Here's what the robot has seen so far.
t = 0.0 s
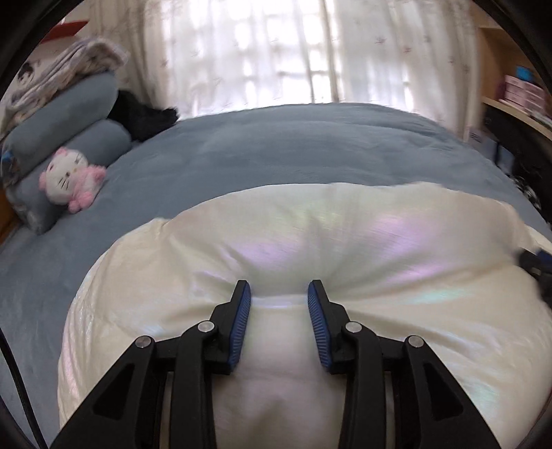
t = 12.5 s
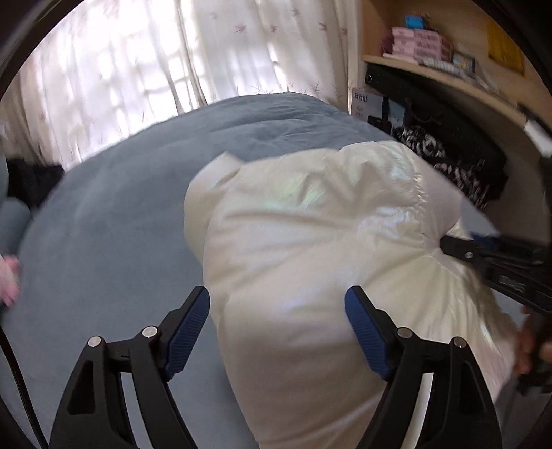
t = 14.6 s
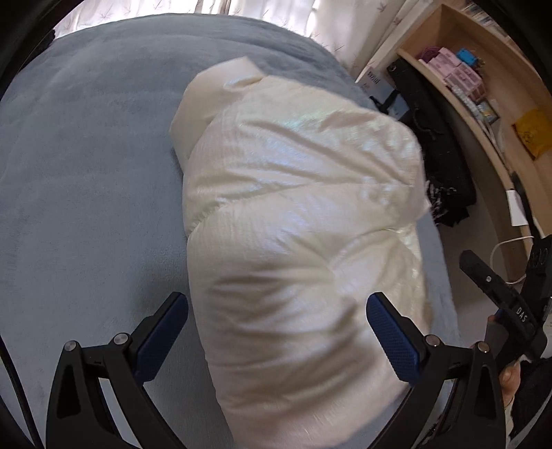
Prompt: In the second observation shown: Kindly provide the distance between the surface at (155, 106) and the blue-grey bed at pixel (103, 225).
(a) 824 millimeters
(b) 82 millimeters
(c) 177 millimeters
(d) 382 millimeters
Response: a

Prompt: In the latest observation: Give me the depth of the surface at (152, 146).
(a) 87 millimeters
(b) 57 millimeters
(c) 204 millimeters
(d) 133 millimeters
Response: c

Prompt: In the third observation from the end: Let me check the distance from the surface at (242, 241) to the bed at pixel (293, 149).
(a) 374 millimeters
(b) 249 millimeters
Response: a

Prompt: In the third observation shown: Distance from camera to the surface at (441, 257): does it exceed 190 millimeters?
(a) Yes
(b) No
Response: a

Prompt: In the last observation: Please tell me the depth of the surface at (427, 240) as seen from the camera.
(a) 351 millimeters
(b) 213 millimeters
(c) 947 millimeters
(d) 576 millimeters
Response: a

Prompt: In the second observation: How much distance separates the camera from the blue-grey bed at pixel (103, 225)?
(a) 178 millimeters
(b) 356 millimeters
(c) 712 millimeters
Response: b

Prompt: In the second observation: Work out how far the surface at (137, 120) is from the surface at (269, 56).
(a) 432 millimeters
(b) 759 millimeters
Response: b

